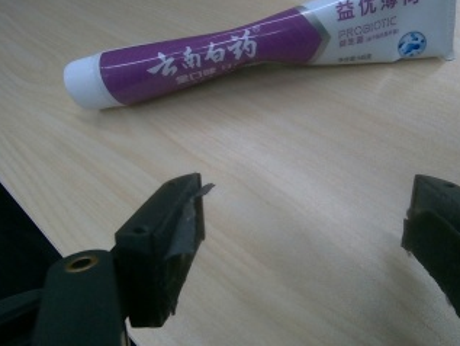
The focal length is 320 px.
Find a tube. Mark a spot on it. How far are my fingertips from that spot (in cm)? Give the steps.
Where the fingertips would meet: pixel (301, 189), depth ≈ 11.2 cm
Tube: pixel (260, 45), depth ≈ 14.4 cm
Forward = object depth − fingertip depth = 14.4 − 11.2 = 3.2 cm
Right of the fingertips ≈ -1.6 cm
Down from the fingertips ≈ -6.4 cm
Distance = √(forward² + right² + down²) = √(3.2² + (-1.6)² + (-6.4)²) = 7.3 cm
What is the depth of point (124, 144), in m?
0.17
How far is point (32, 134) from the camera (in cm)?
18.6
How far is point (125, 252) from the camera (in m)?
0.06
